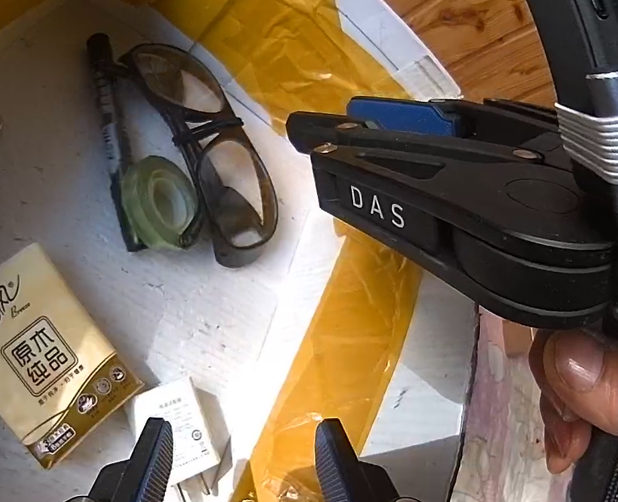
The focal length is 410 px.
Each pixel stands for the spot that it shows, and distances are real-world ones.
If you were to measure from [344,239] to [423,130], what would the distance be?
8.4 centimetres

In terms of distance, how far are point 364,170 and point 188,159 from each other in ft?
0.47

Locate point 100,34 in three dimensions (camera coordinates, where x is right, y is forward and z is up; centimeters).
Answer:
(-11.2, 19.6, 13.2)

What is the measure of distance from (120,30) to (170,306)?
0.582ft

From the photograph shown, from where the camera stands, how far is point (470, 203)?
0.08 m

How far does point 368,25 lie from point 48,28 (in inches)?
7.05

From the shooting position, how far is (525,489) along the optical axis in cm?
44.2

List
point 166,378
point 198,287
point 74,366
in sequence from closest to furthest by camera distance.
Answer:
point 74,366
point 166,378
point 198,287

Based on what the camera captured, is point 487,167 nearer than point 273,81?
Yes

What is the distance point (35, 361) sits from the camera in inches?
4.66

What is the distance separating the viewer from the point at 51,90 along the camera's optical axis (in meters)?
0.18

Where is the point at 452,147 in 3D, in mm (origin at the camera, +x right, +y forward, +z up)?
(38, 103, 28)

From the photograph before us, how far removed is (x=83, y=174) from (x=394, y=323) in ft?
0.52

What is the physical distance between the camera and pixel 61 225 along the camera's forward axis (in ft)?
0.54

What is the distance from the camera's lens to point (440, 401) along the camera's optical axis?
0.414 ft

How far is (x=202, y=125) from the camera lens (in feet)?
0.70

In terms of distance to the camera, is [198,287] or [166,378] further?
[198,287]

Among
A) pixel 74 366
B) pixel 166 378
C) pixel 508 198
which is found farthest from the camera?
pixel 166 378

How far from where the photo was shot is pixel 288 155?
0.28m

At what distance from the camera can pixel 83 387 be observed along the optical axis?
0.420 feet

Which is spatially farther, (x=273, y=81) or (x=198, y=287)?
(x=273, y=81)

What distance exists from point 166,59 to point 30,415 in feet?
0.67

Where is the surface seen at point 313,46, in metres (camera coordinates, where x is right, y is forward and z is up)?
(0.007, 0.220, 0.119)
